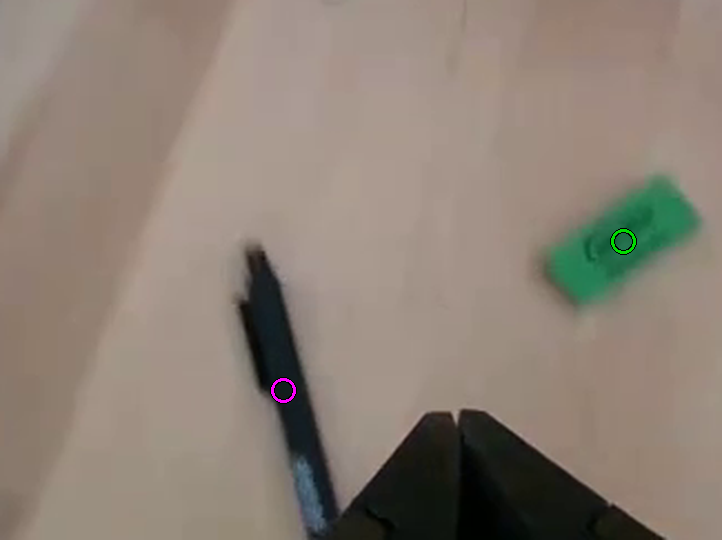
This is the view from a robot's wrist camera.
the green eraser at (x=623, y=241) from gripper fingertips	13.4 cm
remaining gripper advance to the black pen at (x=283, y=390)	9.0 cm
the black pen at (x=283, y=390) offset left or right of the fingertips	Left: 3.4 cm
